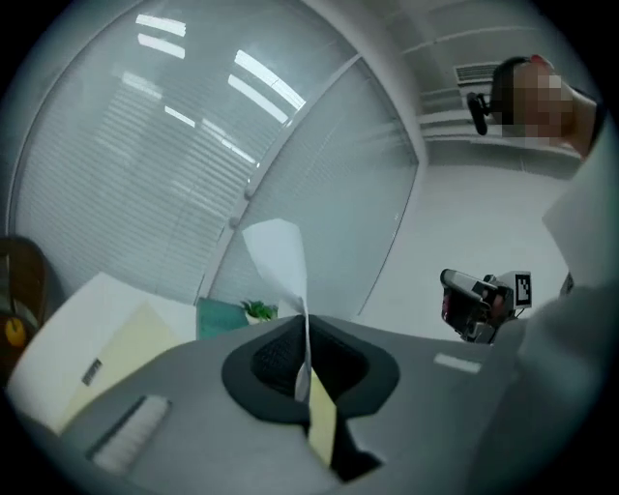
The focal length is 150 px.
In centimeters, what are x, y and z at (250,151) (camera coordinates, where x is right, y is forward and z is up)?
(-20.4, 42.9, 33.0)

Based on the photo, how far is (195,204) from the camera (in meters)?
0.38

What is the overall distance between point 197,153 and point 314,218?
20.18 inches

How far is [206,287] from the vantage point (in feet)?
1.48

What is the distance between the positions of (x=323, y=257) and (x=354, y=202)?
352 millimetres

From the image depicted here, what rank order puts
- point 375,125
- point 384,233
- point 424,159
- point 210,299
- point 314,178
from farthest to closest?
point 424,159 > point 384,233 > point 375,125 > point 314,178 > point 210,299

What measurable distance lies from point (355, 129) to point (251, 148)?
58.7cm

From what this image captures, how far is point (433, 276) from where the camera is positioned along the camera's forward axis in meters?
0.93

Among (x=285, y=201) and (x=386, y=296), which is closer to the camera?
(x=285, y=201)

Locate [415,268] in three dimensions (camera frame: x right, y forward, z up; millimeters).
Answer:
(880, 1050, -176)

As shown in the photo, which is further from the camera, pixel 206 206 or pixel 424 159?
pixel 424 159

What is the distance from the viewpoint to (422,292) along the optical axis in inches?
37.20

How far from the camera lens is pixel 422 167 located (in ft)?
3.82

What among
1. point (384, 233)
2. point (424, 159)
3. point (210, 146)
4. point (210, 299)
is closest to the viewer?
point (210, 146)

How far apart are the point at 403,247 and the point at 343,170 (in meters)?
0.92

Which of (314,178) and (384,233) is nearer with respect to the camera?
(314,178)

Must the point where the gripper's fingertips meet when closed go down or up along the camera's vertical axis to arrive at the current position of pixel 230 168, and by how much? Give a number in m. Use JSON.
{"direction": "up", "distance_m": 0.312}

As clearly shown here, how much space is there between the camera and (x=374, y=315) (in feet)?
3.65

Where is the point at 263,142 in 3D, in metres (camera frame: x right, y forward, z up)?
(-0.163, 0.442, 0.373)

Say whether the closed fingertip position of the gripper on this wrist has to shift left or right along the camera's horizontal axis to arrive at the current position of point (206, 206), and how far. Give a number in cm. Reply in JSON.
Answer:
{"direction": "left", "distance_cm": 33.8}

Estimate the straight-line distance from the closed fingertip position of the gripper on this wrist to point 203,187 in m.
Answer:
0.50

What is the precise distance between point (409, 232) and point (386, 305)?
0.69 m

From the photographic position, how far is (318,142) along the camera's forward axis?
0.56m

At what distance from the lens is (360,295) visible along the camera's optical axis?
1.04 meters

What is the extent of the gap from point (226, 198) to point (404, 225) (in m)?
1.35

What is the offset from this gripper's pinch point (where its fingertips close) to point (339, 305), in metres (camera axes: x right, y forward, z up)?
(0.196, 0.815, -0.335)

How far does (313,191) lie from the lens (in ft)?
2.03
